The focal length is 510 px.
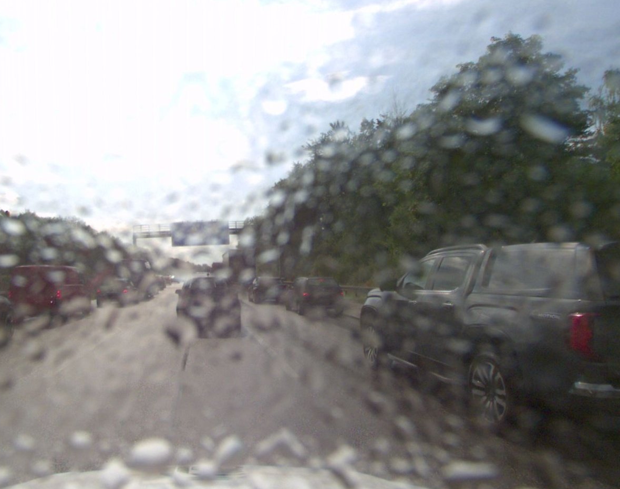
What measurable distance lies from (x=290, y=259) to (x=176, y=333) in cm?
6626

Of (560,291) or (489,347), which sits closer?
(560,291)

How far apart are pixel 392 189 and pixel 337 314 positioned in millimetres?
25380

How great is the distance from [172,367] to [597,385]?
5.82 meters

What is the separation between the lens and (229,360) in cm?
880

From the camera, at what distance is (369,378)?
7.55 meters

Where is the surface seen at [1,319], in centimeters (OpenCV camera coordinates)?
(-721, 172, 1064)

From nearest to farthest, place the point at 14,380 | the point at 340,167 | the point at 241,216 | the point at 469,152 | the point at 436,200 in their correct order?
the point at 14,380
the point at 436,200
the point at 469,152
the point at 340,167
the point at 241,216

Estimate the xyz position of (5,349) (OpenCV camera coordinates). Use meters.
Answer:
(-6.34, 2.15, 9.48)

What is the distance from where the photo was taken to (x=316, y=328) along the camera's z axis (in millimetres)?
14357

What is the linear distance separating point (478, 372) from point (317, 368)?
323 cm

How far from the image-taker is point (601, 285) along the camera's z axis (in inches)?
169

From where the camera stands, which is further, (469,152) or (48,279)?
(469,152)

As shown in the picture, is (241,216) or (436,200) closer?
(436,200)

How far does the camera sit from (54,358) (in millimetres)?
8590

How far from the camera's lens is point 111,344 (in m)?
10.5

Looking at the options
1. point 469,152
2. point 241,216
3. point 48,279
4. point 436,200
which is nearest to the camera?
point 48,279

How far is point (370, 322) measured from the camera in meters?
8.37

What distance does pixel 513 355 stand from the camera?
4.92m

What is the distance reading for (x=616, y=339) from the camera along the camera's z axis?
166 inches

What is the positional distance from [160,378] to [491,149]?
86.7 ft

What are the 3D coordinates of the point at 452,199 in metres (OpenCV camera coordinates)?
(6.94, -2.25, 28.91)

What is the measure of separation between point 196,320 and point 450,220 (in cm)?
2409
